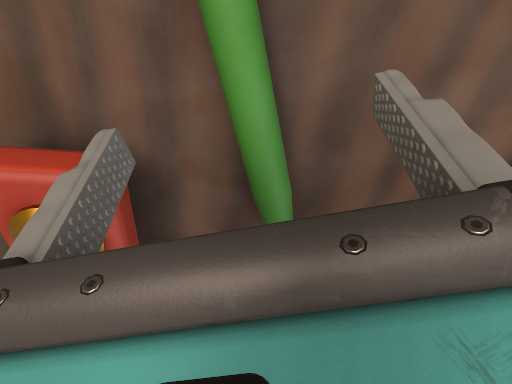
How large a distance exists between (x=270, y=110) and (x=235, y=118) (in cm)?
2.0

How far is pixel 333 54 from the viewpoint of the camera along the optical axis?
194 millimetres

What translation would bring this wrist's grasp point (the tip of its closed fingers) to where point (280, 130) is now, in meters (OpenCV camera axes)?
(0.020, -0.007, 0.058)

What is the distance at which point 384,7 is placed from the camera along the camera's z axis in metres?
0.178

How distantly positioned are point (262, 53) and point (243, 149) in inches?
2.29

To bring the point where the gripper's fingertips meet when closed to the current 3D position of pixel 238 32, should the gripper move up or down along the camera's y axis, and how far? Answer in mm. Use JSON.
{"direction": "up", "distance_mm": 44}

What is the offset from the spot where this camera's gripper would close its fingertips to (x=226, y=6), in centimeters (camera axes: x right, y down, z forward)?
(-0.8, -5.2, 0.2)

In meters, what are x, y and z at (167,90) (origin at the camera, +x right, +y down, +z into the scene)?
(-0.054, -0.062, 0.206)

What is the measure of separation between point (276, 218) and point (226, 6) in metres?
0.140

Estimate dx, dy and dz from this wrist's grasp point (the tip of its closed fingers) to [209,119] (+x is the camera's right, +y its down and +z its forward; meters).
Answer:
(-0.025, -0.016, 0.070)

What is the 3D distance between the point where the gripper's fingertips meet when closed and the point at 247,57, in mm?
40

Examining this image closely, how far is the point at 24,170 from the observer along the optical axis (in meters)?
0.187

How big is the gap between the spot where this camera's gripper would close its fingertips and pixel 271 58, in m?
0.066

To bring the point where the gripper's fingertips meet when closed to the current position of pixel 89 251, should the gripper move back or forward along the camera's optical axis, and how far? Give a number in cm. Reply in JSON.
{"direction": "back", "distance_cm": 3.4}

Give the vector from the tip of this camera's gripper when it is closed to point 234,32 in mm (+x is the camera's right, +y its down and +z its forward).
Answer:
(-5, -44, 10)

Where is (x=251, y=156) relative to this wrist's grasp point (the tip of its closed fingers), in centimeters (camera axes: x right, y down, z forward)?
(0.2, 0.9, 5.8)

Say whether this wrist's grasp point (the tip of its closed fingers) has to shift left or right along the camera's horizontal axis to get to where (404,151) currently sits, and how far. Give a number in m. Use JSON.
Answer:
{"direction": "right", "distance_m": 0.055}

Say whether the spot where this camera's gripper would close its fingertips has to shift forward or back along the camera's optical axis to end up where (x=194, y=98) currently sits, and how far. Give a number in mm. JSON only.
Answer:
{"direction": "forward", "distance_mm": 60}

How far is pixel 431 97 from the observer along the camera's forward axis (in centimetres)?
21.3

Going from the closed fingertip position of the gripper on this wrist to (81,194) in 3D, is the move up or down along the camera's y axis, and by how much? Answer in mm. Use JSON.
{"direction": "down", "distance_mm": 32}
